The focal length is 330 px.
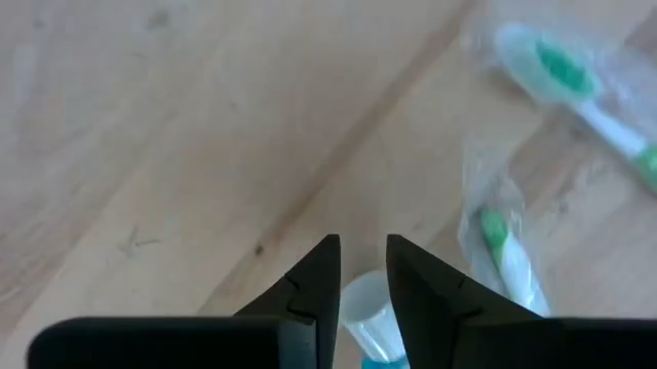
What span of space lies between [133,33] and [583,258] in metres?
0.17

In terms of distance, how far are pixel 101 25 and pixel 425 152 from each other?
0.10 metres

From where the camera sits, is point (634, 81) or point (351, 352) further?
point (351, 352)

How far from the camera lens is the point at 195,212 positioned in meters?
0.11

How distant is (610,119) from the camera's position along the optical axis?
4.15 inches

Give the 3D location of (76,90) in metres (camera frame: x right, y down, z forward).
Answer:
(-0.075, -0.029, 0.097)

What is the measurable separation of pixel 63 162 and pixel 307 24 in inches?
3.43

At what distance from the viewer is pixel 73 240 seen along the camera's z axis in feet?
0.37

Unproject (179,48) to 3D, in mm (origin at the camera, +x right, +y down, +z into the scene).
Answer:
(-44, -40, 95)

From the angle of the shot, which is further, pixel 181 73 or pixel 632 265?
pixel 632 265

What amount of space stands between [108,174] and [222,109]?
0.04 m

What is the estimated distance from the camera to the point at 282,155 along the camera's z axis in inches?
4.18

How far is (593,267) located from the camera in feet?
0.41

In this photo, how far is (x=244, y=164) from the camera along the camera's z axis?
107mm

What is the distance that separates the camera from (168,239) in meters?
0.11

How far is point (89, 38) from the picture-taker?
0.09m

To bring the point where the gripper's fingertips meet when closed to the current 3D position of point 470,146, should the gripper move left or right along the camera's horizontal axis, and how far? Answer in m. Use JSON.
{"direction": "right", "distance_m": 0.035}

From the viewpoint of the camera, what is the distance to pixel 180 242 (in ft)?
0.37

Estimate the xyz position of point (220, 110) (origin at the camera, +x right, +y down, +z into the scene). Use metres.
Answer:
(-0.034, -0.024, 0.101)

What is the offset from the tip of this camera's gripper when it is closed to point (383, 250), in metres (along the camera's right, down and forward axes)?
(0.008, 0.003, 0.009)

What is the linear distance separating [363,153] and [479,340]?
0.07m

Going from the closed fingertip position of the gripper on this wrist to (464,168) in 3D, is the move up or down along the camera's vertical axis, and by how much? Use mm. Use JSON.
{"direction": "up", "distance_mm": 25}

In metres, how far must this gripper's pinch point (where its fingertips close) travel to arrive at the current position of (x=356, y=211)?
0.01

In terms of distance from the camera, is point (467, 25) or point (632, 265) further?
point (632, 265)

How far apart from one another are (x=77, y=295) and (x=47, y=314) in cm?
1.4
